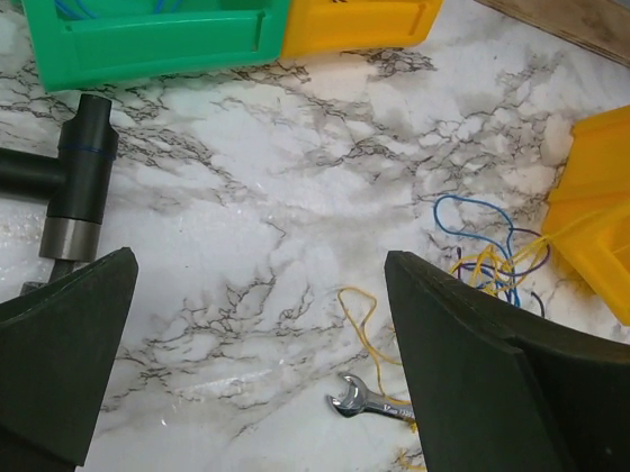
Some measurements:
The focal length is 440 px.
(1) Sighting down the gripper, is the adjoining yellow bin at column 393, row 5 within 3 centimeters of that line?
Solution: No
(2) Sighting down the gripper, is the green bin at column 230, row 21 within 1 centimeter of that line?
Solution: No
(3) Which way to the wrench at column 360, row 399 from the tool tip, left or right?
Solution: Right
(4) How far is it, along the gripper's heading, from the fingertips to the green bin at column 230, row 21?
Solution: 12.6 centimeters
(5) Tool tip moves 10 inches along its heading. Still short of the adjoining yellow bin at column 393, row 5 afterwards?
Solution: No
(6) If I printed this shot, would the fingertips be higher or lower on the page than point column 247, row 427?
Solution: Higher
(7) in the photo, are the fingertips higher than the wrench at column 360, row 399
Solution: Yes
